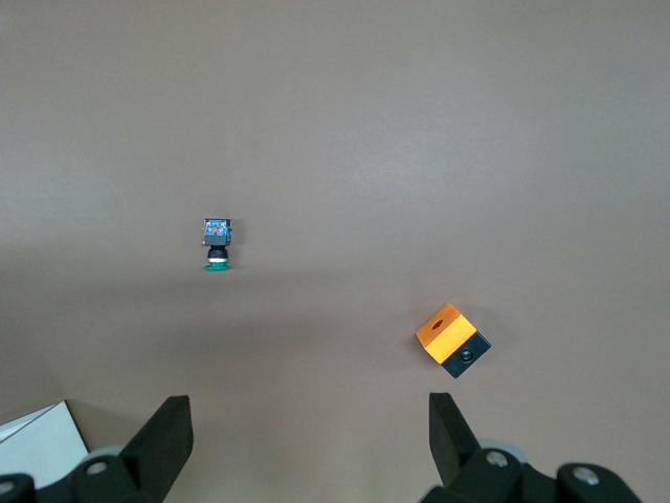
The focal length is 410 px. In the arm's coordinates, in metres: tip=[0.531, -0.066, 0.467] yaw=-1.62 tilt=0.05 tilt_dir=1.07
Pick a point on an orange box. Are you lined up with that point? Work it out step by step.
Orange box: at (452, 339)
Spot straight below the gripper: (340, 262)
Offset right in the image ≈ 0.158 m
Offset up in the image ≈ -0.101 m
Image right, in the arm's axes = (cos(yaw), sin(yaw)) = (cos(-1.62), sin(-1.62)) = (-0.049, -0.999)
Image up, in the arm's axes = (-sin(yaw), cos(yaw)) = (0.999, -0.049)
Move = offset right · image right + offset up · image up = 0.158 · (-0.049, -0.999) + (-0.101) · (0.999, -0.049) = (-0.109, -0.153) m
Goal = tip + move = (0.531, -0.066) + (-0.109, -0.153) = (0.422, -0.219) m
Length of the move = √((-0.109)² + (-0.153)²) = 0.188 m
Lined up (within 0.02 m)? 0.188 ≥ 0.02, so no
